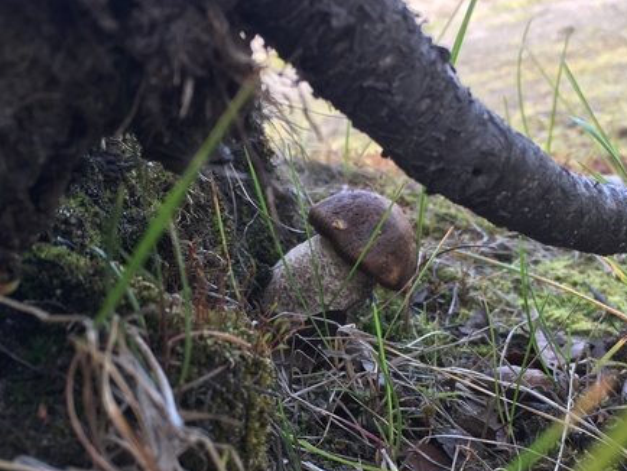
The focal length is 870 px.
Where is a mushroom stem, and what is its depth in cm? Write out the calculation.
Location: (315, 281)
Edge pixels: (267, 285), (372, 278)
Size in the image = √((372 − 267)² + (285 − 278)²) = 105 px
True size ≈ 5.6 cm
Depth = focal length × true size / size in the image = 870 × 5.6 / 105 = 46.4 cm
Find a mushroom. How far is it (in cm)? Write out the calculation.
Location: (343, 253)
Edge pixels: (265, 307), (405, 217)
Size in the image = √((405 − 265)² + (307 − 217)²) = 166 px
True size ≈ 8.9 cm
Depth = focal length × true size / size in the image = 870 × 8.9 / 166 = 46.6 cm
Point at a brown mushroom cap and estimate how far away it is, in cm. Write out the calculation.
Location: (360, 228)
Edge pixels: (321, 200), (415, 270)
Size in the image = √((415 − 321)² + (270 − 200)²) = 117 px
True size ≈ 6.2 cm
Depth = focal length × true size / size in the image = 870 × 6.2 / 117 = 46.1 cm
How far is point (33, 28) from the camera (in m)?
0.252
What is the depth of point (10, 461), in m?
0.269
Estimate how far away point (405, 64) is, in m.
0.286
